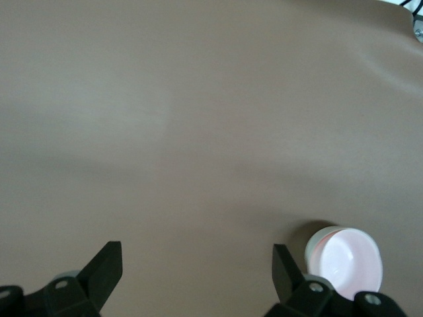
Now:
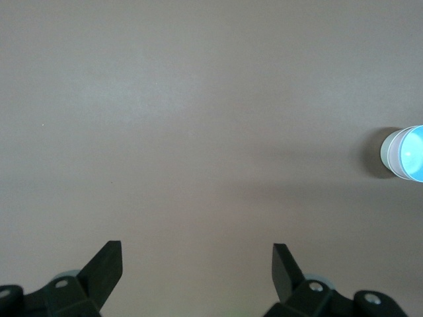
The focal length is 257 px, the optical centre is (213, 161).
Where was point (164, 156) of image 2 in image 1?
[32, 207]
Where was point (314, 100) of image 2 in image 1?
[236, 171]
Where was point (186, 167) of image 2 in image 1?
[59, 226]
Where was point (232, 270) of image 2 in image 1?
out of view
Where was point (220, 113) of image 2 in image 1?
[113, 165]
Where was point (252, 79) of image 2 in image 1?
[161, 131]
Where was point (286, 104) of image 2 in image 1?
[199, 170]
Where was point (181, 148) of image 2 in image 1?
[56, 200]
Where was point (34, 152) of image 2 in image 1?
out of view
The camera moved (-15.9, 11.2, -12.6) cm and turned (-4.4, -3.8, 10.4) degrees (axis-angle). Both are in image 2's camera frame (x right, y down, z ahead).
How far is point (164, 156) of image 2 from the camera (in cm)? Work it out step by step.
Same point in image 1: (32, 207)
Lens distortion: small
Corrected for the turn = (32, 207) rotated by (4.4, 3.8, -10.4) degrees = (67, 214)
Shift in x = 67 - 164 = -97 px
Pixels from centre = 67 - 213 = -146 px
Depth = (focal length · move right - pixels from centre · move ahead) / shift = (257 · (-15.9) - (-146) · (-12.6)) / (-97) = (-4086.3 - 1839.6) / (-97) = -5925.9 / (-97) = 61.1 cm
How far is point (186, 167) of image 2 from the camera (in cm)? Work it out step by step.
Same point in image 1: (59, 226)
Lens distortion: small
Corrected for the turn = (59, 226) rotated by (4.4, 3.8, -10.4) degrees = (95, 227)
Shift in x = 95 - 186 = -91 px
Pixels from centre = 95 - 213 = -118 px
Depth = (focal length · move right - pixels from centre · move ahead) / shift = (257 · (-15.9) - (-118) · (-12.6)) / (-91) = (-4086.3 - 1486.8) / (-91) = -5573.1 / (-91) = 61.2 cm
